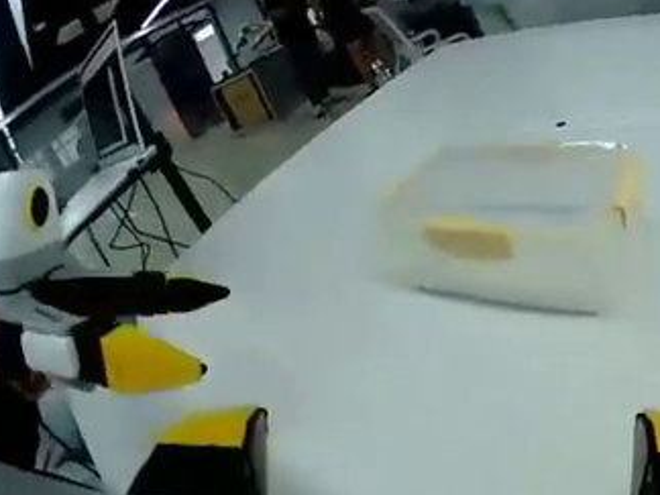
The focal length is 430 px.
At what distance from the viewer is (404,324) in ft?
1.038

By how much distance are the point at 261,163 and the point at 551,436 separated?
3576mm

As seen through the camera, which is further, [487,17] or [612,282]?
[487,17]

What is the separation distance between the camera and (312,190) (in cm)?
61.5

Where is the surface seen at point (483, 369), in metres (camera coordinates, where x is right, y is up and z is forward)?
(0.092, -0.078, 0.249)

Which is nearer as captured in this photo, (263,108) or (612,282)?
(612,282)

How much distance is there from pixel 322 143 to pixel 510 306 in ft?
1.874

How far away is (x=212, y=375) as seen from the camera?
37.9 centimetres

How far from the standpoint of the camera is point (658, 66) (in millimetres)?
450

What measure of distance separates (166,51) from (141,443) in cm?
602.0

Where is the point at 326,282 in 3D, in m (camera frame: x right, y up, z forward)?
(-0.003, -0.033, 0.411)

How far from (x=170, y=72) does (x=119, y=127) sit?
539.2 cm

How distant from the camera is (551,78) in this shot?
1.887 feet

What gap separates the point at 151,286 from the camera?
0.279m

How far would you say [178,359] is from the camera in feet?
0.622

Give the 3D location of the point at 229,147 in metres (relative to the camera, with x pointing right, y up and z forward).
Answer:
(-1.170, 1.076, 4.662)

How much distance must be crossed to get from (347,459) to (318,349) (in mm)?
108

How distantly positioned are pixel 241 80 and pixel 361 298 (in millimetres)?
4748

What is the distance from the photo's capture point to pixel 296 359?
0.344 metres

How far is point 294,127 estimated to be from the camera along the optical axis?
4146 mm

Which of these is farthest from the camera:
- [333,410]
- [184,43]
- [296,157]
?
[184,43]

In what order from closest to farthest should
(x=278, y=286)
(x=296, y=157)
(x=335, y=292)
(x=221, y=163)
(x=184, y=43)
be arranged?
(x=335, y=292) → (x=278, y=286) → (x=296, y=157) → (x=221, y=163) → (x=184, y=43)

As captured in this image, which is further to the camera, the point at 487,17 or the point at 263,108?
the point at 263,108
